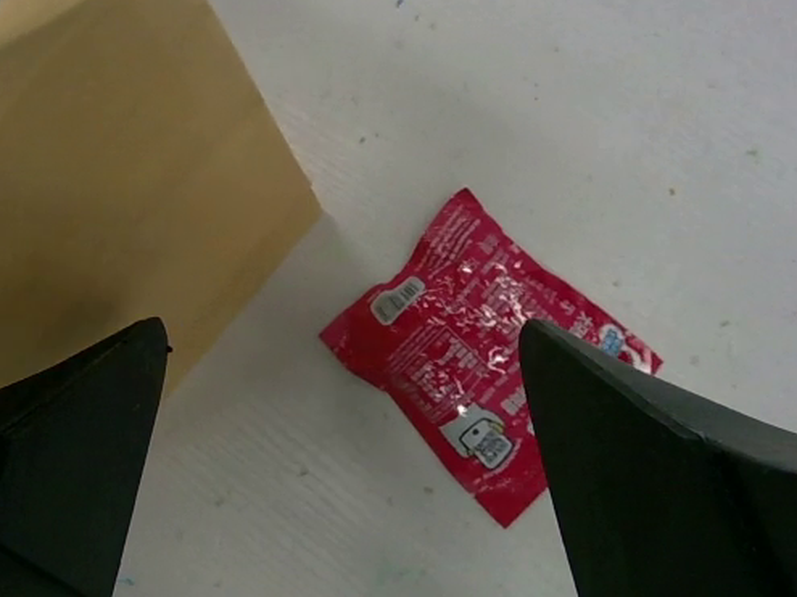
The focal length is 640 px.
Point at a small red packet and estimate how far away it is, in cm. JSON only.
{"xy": [480, 348], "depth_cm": 24.7}
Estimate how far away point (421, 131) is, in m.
0.27
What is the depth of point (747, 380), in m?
0.24
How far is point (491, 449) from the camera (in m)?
0.25
